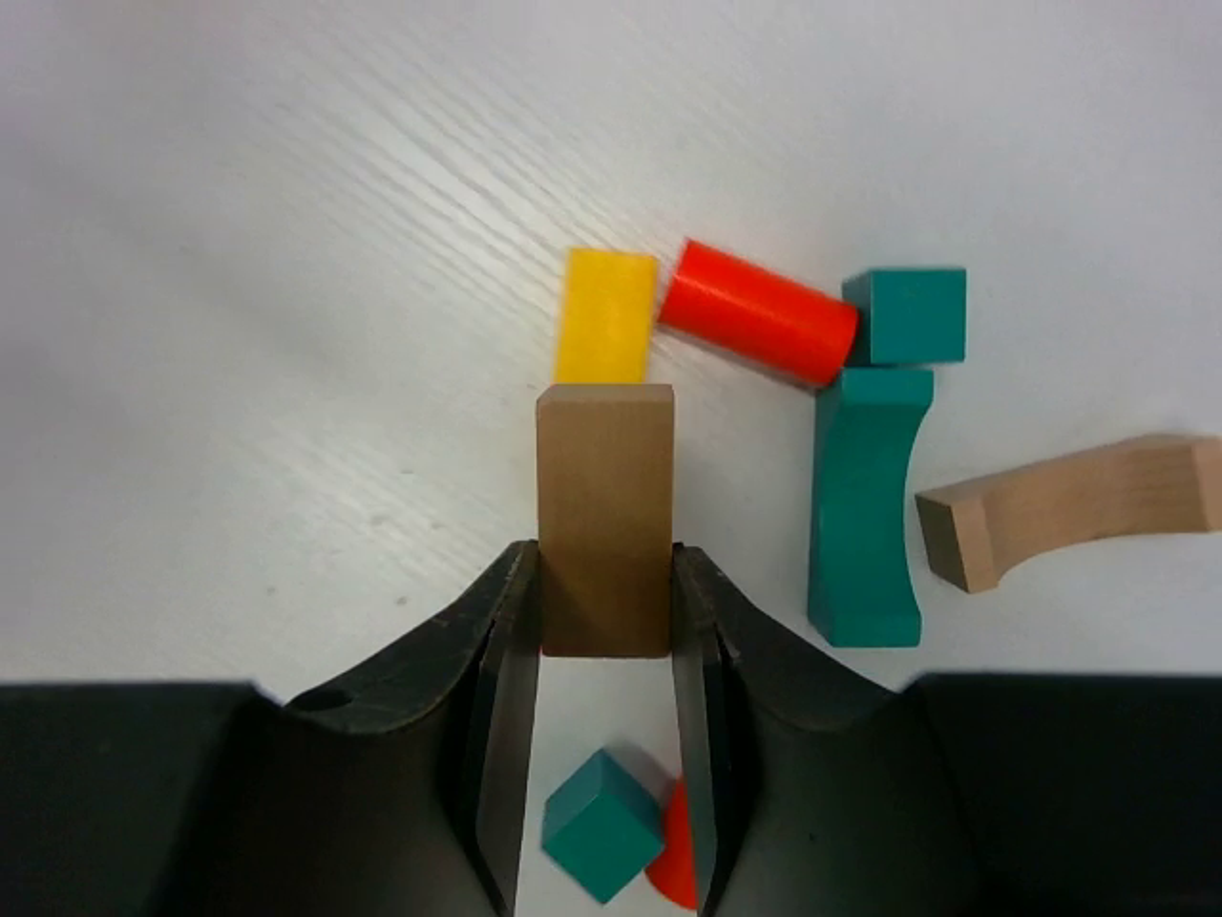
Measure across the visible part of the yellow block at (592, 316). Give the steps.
True span: about 2.5 cm
Edge pixels: (561, 313), (652, 323)
Apparent span = sqrt((652 - 561)^2 + (323 - 313)^2) = 92 px
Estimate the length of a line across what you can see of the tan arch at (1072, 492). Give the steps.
True span: about 2.6 cm
Edge pixels: (1063, 454), (1085, 542)
Apparent span = sqrt((1085 - 1063)^2 + (542 - 454)^2) = 91 px
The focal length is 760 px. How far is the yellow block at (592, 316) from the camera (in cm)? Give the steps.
Depth = focal length * true span / apparent span = 760 * 2.5 / 92 = 20.7 cm
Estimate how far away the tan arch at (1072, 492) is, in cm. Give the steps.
Depth = focal length * true span / apparent span = 760 * 2.6 / 91 = 21.7 cm
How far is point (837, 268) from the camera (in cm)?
21.5
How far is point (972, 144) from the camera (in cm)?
21.3
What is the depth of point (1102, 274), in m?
0.216
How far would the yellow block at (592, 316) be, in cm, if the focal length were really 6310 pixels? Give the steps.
Depth = focal length * true span / apparent span = 6310 * 2.5 / 92 = 171.5 cm
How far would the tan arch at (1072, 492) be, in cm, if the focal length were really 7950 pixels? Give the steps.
Depth = focal length * true span / apparent span = 7950 * 2.6 / 91 = 227.1 cm
